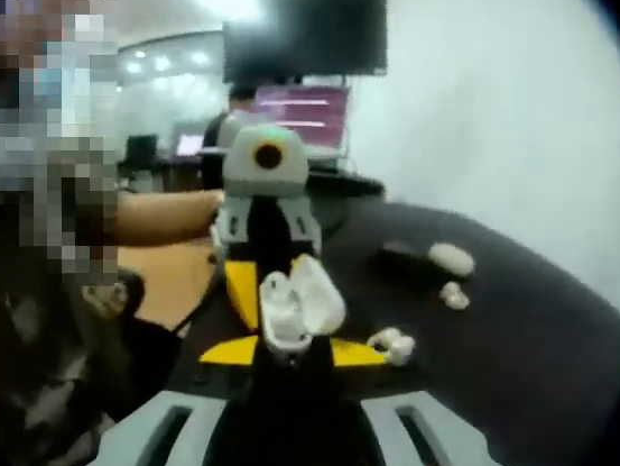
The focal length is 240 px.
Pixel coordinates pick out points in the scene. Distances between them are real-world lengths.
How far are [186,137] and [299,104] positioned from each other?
2025 mm

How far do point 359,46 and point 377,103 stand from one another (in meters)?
0.970

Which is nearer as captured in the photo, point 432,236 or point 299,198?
point 299,198

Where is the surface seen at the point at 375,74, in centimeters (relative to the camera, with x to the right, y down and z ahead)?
(19.3, -44.7, 55.0)

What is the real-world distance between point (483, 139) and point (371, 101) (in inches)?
42.39

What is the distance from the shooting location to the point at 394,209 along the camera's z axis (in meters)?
0.615

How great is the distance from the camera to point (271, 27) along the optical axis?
0.613 meters

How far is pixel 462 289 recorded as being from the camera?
0.219 metres

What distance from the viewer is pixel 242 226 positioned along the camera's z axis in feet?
0.597

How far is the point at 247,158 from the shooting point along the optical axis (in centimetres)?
18.6

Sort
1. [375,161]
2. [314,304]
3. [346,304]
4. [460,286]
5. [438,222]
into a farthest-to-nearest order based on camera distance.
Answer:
[375,161], [438,222], [460,286], [346,304], [314,304]

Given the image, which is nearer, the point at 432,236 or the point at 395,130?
the point at 432,236

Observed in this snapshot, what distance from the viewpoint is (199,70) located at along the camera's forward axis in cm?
200.8

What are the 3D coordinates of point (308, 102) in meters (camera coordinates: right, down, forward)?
(0.002, -0.437, 0.715)

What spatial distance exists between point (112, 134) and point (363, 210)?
301.8 centimetres

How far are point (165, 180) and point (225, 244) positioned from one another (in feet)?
8.164

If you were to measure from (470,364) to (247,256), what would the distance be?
17.7 centimetres

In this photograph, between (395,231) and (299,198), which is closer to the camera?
(299,198)

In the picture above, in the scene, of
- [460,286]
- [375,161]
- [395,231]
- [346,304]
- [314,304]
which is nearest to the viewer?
[314,304]

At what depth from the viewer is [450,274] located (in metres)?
0.248

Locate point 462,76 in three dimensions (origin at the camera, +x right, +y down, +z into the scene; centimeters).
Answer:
(60.8, -59.8, 63.1)

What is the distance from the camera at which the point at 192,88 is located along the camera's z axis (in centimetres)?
205.5

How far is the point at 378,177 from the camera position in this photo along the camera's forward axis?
4.724 feet
